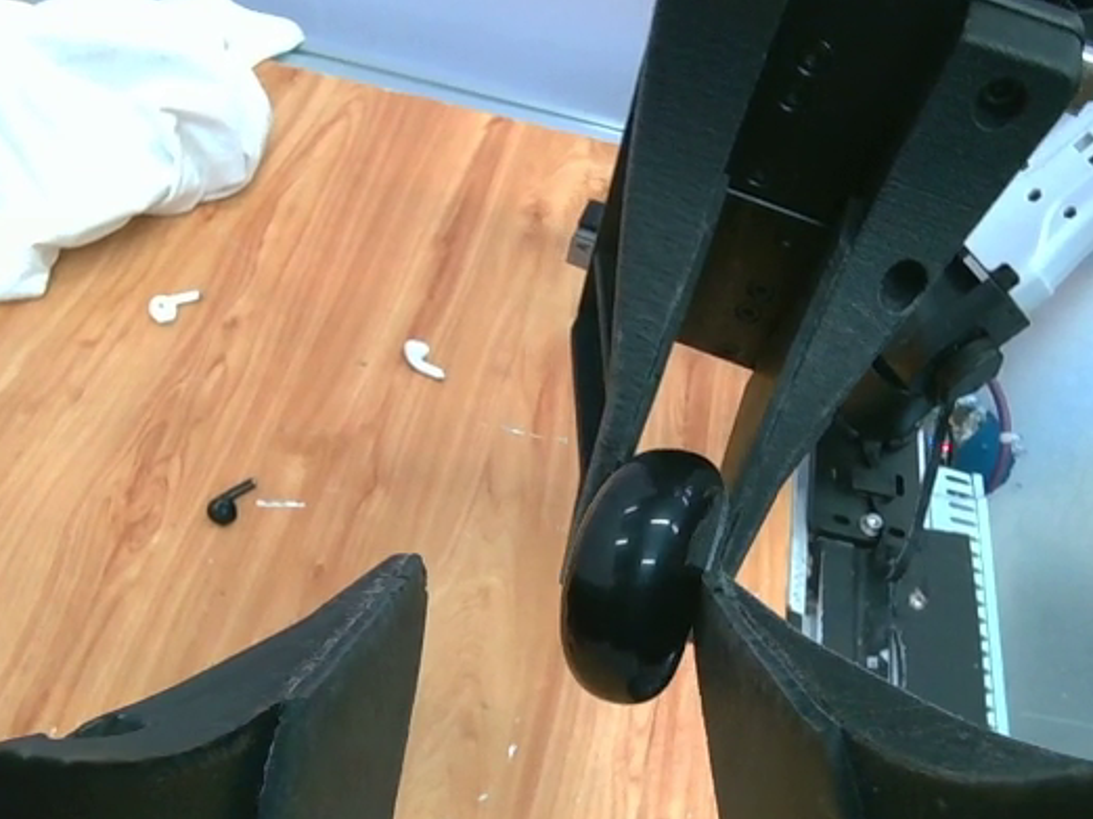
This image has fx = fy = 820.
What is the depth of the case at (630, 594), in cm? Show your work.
True size ≈ 4.6 cm
Endpoints: (611, 699), (658, 450)
Size in the image = √((658 − 611)² + (699 − 450)²) = 253 px
Depth = focal length × true size / size in the image = 820 × 4.6 / 253 = 14.9 cm
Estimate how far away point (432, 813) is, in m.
0.390
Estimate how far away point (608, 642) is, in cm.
13.9
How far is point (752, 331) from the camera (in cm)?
20.4
